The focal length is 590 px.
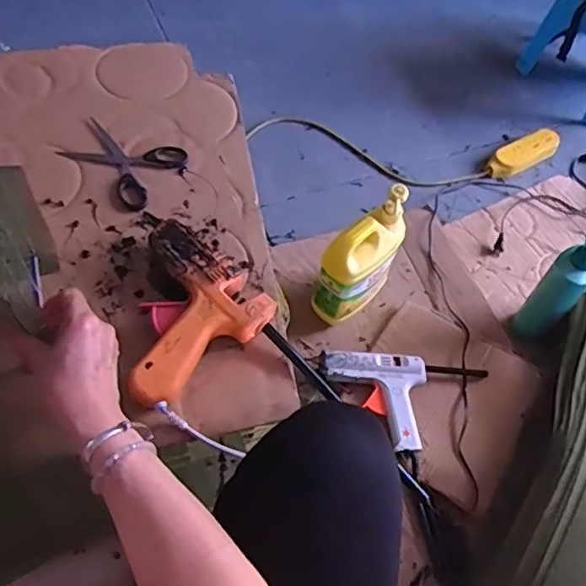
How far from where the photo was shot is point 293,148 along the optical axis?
124.9 cm

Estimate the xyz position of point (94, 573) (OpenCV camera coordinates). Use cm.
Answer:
(-26.8, 37.8, 78.7)

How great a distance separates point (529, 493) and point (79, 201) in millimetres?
687

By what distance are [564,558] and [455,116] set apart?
964mm

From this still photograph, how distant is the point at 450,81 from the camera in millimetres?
1404

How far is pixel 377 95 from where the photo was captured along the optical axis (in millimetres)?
1389

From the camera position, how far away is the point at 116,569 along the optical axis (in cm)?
78.7

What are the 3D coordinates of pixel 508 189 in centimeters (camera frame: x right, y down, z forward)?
(45.7, -22.0, 123.6)

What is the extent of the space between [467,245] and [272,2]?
0.896m

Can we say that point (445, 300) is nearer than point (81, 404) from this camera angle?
No

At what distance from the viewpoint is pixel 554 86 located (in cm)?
144.6

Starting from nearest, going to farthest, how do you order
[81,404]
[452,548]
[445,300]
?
[81,404] < [452,548] < [445,300]

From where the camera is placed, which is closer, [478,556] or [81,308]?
[81,308]

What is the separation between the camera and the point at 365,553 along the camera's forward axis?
44.2cm

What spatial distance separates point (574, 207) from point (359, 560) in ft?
3.410

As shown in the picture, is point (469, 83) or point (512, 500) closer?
point (512, 500)

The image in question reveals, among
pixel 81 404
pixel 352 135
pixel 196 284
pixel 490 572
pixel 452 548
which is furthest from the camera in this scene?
pixel 352 135

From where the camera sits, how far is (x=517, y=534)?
747 millimetres

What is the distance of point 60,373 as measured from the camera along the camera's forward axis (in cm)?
46.2

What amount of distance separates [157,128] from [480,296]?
2.121 feet

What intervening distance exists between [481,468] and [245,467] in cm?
51.2

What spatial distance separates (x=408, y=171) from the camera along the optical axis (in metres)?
1.259

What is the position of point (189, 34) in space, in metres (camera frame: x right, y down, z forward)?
(-0.250, -0.626, 1.440)
